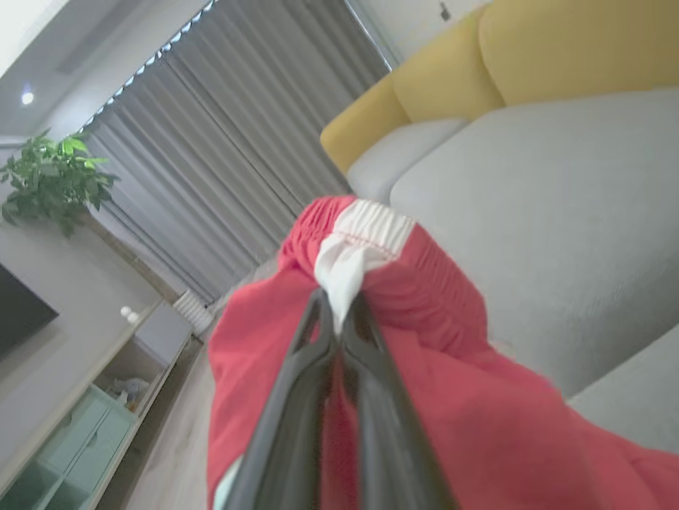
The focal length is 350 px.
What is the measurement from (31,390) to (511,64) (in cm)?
270.4

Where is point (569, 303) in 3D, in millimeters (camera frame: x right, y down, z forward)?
(321, 68, 476)

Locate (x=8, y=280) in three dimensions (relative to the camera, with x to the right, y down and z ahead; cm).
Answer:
(-196.9, 14.7, 195.5)

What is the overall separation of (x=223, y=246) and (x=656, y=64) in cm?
344.1

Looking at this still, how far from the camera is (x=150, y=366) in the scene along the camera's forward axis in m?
2.234

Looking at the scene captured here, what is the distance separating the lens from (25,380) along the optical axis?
175.9 centimetres

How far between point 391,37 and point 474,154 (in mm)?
2201

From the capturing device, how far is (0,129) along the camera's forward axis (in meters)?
2.692

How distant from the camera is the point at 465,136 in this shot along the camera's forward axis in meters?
1.246

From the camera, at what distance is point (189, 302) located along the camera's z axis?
116.24 inches

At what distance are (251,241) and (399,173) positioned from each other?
2.387 m

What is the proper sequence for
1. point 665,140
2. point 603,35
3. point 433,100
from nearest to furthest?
1. point 665,140
2. point 603,35
3. point 433,100

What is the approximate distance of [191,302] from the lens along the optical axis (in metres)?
2.972

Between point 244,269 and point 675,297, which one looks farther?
point 244,269

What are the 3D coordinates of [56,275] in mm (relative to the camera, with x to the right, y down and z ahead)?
(-2011, 142, 2372)

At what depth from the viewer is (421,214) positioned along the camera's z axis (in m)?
1.033

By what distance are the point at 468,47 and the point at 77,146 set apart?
2863 millimetres

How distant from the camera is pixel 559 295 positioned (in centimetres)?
49.2

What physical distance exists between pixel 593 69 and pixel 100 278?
3.231 metres

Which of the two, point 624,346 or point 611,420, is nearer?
point 611,420

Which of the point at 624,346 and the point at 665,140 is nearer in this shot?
the point at 624,346

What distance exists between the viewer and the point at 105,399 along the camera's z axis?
1.714 m

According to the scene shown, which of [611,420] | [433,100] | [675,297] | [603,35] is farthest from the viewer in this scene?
[433,100]
